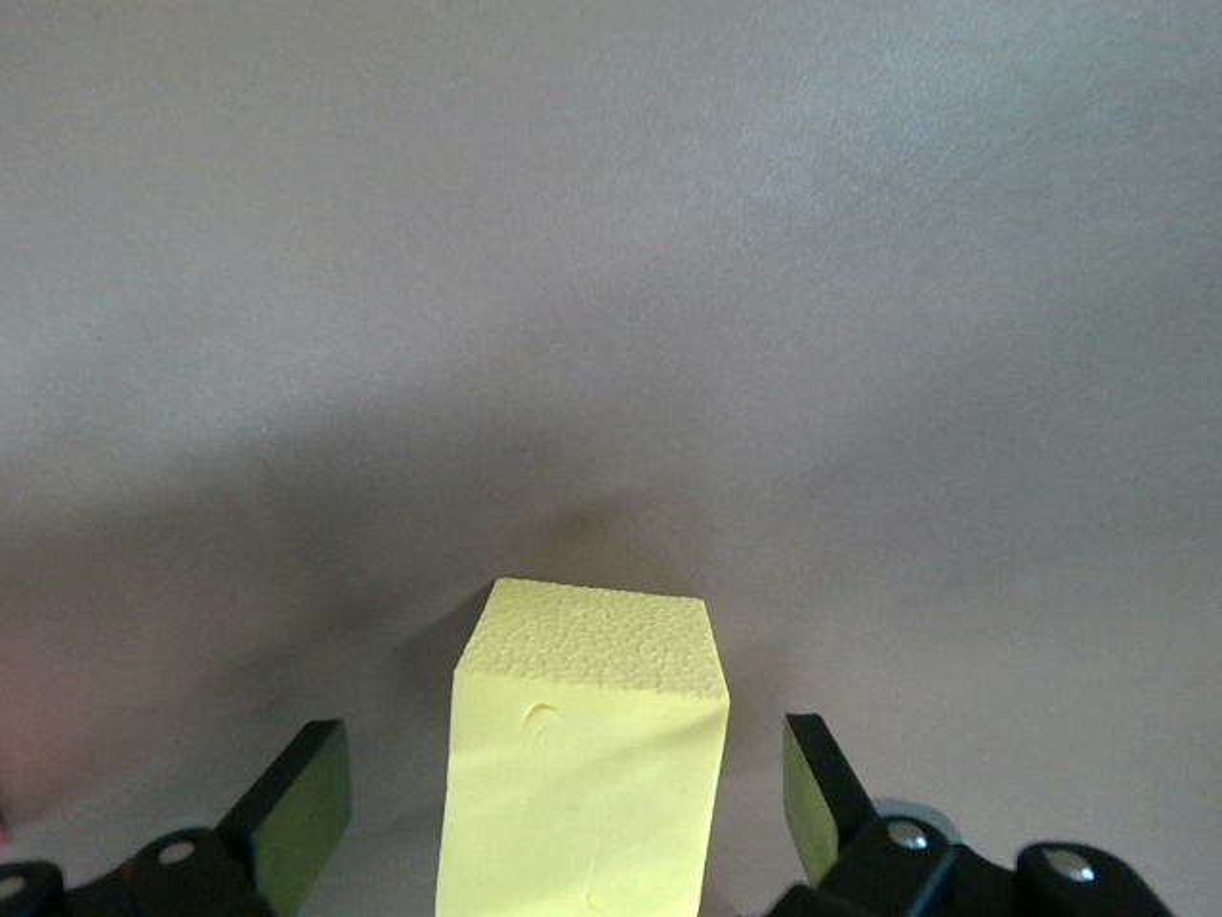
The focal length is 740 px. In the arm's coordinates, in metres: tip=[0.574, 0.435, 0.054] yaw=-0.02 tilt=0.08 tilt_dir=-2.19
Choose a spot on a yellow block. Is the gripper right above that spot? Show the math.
Yellow block: at (592, 698)
Going straight down, the gripper lands at: (567, 730)
Error right in the picture ≈ 0.007 m
Error up in the picture ≈ 0.010 m
Picture right, in the arm's axes = (cos(yaw), sin(yaw)) = (cos(-0.02), sin(-0.02)) = (1.000, -0.020)
Picture up, in the arm's axes = (-sin(yaw), cos(yaw)) = (0.020, 1.000)
Move = error right × picture right + error up × picture up = 0.007 × (1.000, -0.020) + 0.010 × (0.020, 1.000) = (0.007, 0.010) m
New position = tip + move = (0.574, 0.435) + (0.007, 0.010) = (0.581, 0.445) m
Length of the move = √(0.007² + 0.010²) = 0.012 m
Lined up (within 0.02 m)? 0.012 < 0.02, so yes
